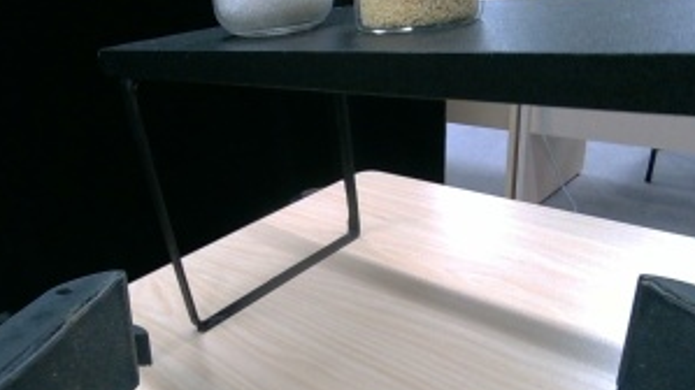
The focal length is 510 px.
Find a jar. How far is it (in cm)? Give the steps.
Position in the image: (268, 3)
Endpoints: (215, 5), (331, 5)
Apparent size = 331 - 215 = 116 px
Physical size ~ 6.3 cm
Depth = focal length * physical size / apparent size = 510 * 6.3 / 116 = 27.7 cm
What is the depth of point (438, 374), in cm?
34.2
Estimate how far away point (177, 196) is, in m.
1.148
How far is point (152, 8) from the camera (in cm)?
107.8
